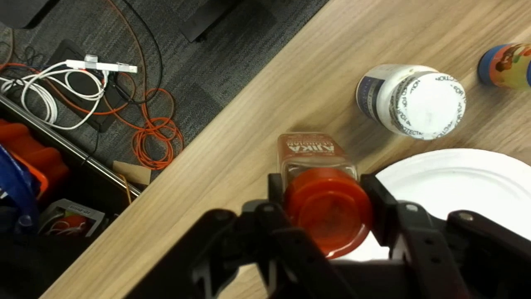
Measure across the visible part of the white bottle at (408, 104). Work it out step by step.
Physical size ≈ 4.4 cm
Opposite edges: (401, 134), (419, 65)
Apparent size = √((419 − 401)² + (134 − 65)²) = 71 px
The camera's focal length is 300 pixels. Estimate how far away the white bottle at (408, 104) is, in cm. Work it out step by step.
Depth = focal length × physical size / apparent size = 300 × 4.4 / 71 = 18.6 cm
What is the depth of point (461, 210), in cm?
12.2
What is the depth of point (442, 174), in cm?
27.2
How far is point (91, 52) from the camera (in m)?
1.303
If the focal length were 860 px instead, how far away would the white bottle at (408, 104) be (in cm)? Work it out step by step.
Depth = focal length × physical size / apparent size = 860 × 4.4 / 71 = 53.3 cm
